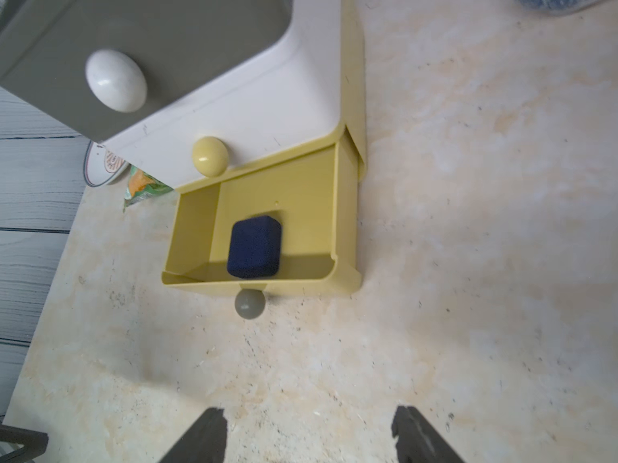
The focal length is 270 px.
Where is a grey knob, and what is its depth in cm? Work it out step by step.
Position in the image: (249, 300)
Endpoints: (235, 304), (265, 304)
Size in pixels = 265 − 235 = 30 px
Actual size ≈ 2.8 cm
Distance from the camera = focal length × actual size / size in pixels = 270 × 2.8 / 30 = 25.2 cm
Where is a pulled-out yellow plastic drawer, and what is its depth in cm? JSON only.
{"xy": [305, 190], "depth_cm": 29.6}
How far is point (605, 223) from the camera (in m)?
0.177
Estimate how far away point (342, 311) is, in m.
0.245
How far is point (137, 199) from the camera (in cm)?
42.7
